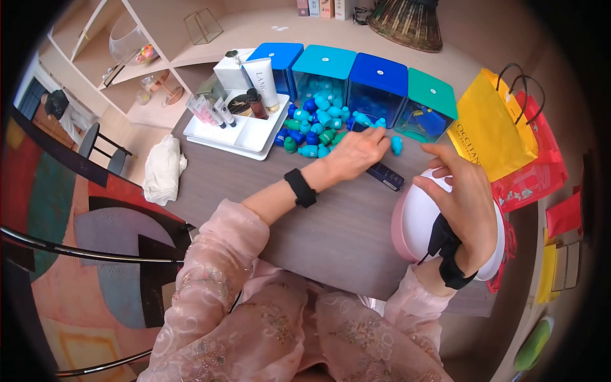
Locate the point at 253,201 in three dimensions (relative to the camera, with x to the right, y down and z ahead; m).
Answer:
(-0.065, 0.003, 0.284)

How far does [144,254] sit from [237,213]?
0.70 metres

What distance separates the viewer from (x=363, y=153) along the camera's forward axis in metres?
0.28

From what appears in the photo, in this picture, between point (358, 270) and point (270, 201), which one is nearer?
point (270, 201)

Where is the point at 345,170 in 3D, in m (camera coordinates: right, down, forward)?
(0.073, -0.044, 0.292)

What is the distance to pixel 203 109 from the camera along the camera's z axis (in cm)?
39.5

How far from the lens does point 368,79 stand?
1.044ft

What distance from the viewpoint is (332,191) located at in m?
0.38

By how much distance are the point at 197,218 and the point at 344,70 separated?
467 millimetres

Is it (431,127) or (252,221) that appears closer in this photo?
(252,221)

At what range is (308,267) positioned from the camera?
354 millimetres

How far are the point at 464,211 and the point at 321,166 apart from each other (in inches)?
8.24

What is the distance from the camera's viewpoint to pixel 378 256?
0.34 meters

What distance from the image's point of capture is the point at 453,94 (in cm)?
28.7

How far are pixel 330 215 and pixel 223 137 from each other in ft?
1.05

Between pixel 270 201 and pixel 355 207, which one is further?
pixel 355 207

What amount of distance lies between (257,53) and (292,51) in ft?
0.29

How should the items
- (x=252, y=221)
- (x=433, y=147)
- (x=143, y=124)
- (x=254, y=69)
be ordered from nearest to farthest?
1. (x=433, y=147)
2. (x=252, y=221)
3. (x=254, y=69)
4. (x=143, y=124)

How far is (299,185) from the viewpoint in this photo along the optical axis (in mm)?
289

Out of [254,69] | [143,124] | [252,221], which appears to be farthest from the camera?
[143,124]

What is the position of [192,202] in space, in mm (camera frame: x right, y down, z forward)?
(-255, 8, 425)

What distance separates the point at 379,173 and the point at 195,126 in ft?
1.61

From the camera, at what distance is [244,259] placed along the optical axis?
0.27 meters
